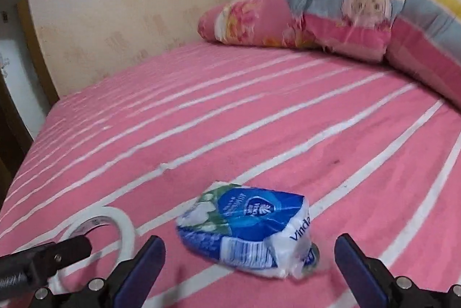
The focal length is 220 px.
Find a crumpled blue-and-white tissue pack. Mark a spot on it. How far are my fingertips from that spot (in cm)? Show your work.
Where the fingertips would meet: at (252, 239), depth ≈ 12.9 cm
Crumpled blue-and-white tissue pack: at (245, 231), depth ≈ 13.2 cm
Forward = object depth - fingertip depth = 13.2 - 12.9 = 0.3 cm
Right of the fingertips ≈ -0.4 cm
Down from the fingertips ≈ -0.4 cm
Distance = √(forward² + right² + down²) = √(0.3² + (-0.4)² + (-0.4)²) = 0.6 cm
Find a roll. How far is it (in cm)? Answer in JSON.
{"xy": [127, 231], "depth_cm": 16.3}
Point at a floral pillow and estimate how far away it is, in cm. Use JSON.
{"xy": [245, 22], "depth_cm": 58.4}
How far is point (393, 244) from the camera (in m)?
0.13
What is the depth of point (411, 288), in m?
0.06
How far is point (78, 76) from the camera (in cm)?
93.9
